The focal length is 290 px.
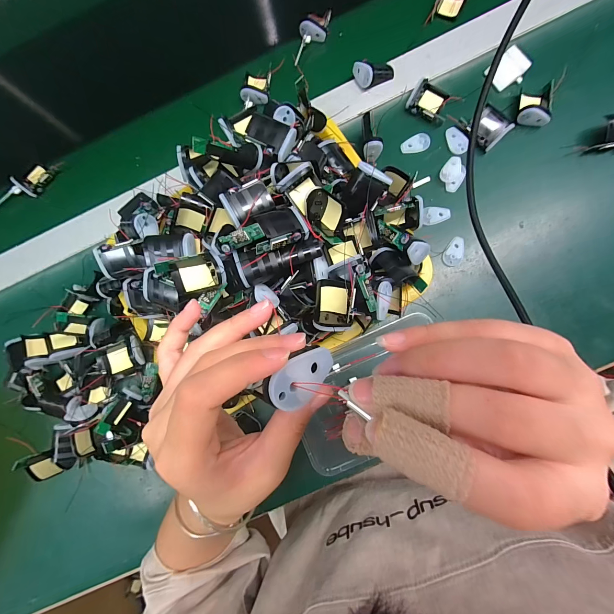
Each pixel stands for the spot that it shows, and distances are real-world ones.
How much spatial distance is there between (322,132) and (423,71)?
0.157m

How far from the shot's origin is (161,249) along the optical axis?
27.0 cm

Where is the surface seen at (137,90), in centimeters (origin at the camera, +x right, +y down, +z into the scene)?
(-33.7, -43.2, 57.9)

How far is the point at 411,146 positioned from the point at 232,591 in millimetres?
488

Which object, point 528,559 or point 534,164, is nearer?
point 528,559

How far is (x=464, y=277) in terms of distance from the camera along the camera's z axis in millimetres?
344

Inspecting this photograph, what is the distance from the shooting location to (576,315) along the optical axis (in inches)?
13.02

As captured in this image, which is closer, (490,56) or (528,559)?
(528,559)

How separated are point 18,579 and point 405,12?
0.870 meters

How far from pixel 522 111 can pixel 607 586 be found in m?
0.432

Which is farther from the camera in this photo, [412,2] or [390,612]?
[412,2]

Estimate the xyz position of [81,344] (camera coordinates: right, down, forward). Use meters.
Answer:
(-0.292, 0.048, 0.375)

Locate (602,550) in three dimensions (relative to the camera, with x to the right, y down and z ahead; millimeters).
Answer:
(176, 145, 173)

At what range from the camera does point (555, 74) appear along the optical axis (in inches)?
13.48

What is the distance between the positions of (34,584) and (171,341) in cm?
44.1

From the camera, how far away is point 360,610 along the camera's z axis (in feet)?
0.642

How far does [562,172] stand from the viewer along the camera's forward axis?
344 mm

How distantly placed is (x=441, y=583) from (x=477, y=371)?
198 mm

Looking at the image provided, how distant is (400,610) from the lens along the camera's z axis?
0.190 metres

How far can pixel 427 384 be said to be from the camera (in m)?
0.098

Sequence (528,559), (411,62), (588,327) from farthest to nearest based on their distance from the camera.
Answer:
(411,62), (588,327), (528,559)

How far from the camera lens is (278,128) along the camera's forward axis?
10.59 inches

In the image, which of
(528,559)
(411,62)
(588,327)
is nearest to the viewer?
(528,559)
